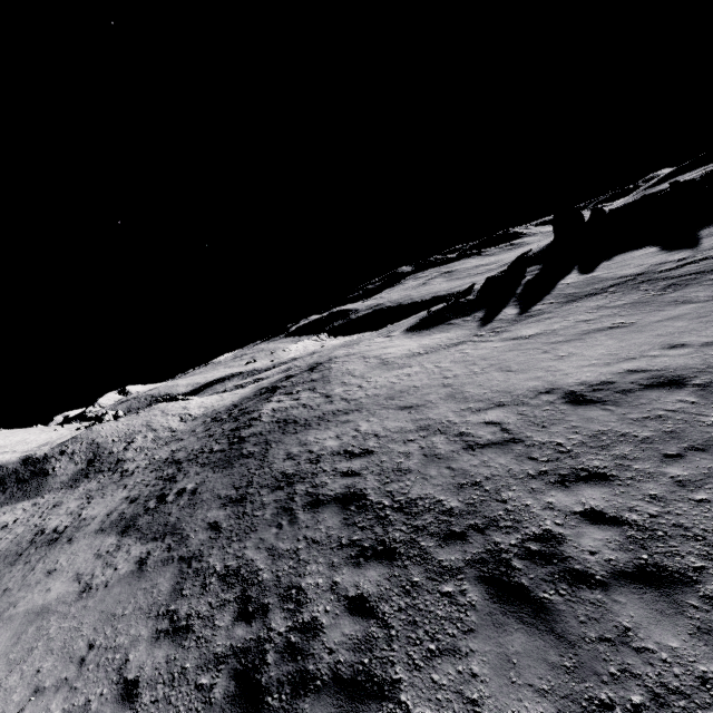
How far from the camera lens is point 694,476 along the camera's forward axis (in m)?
5.84

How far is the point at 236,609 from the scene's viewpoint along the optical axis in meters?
6.76

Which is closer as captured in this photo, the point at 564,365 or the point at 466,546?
the point at 466,546

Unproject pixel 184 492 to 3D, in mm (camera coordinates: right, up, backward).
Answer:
(-6356, -5039, -13164)

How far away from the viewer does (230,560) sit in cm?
822

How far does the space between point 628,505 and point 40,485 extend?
33028 millimetres

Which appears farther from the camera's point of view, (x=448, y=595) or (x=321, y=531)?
(x=321, y=531)

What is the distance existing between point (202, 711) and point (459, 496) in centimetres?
541

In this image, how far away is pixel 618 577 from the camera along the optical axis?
15.7 ft

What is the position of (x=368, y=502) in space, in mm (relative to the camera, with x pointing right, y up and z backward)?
(272, -3409, -8297)

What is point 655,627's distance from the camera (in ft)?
13.5

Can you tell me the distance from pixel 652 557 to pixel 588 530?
0.83m

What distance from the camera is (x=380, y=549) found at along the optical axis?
6812mm

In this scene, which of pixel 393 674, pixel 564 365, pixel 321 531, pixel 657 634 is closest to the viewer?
pixel 657 634

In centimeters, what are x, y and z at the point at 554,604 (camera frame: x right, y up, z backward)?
(264, -331, -477)

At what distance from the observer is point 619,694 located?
146 inches

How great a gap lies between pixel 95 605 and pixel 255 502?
13.6 feet

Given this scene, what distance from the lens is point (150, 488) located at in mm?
15672

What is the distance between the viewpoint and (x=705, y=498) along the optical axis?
5.40 meters

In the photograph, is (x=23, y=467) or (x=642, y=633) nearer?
(x=642, y=633)

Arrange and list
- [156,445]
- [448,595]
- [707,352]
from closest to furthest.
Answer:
[448,595] → [707,352] → [156,445]

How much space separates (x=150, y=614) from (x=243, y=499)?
3.55 meters

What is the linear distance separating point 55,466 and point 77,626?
2471 cm
